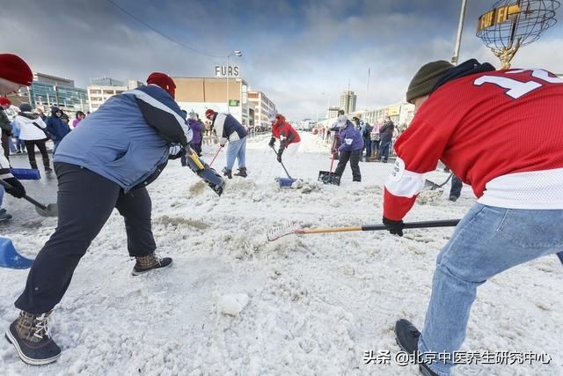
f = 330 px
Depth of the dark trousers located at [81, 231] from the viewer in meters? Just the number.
1.62
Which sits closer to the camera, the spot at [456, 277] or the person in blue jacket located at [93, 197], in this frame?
spot at [456, 277]
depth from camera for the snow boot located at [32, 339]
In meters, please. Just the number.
1.57
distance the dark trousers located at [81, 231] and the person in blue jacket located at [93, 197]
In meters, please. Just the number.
0.17
